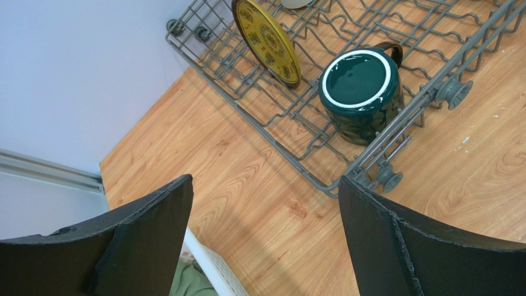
The approach-axis offset between the TCP and the yellow patterned plate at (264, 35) is 28.7 cm.
Relative to my fingers, the teal mug is on my right.
Distance from the fingertips to the white basket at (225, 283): 16.0 cm.
Lining my fingers up with the yellow patterned plate takes a sideways move of 0.6 cm to the left.
Ignoring sideways offset, the teal mug is ahead of the fingertips along the gripper's pointing direction by 13.9 cm.
